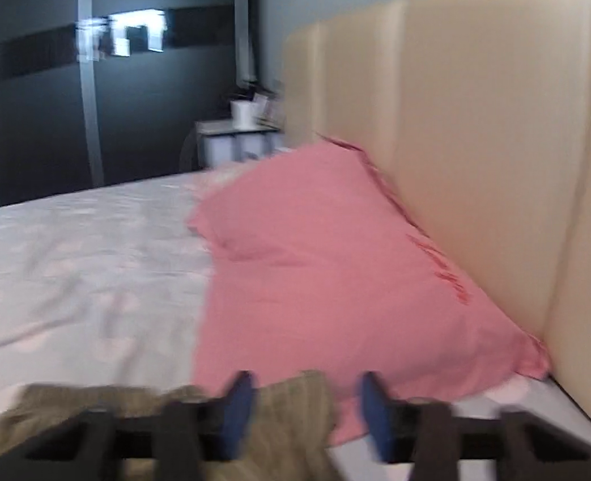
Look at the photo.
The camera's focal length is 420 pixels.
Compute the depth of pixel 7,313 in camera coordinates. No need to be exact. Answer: 69 cm
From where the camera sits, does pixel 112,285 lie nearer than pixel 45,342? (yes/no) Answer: no
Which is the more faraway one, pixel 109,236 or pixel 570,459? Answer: pixel 109,236
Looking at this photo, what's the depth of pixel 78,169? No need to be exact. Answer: 231 cm
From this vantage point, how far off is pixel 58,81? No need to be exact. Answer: 211 cm
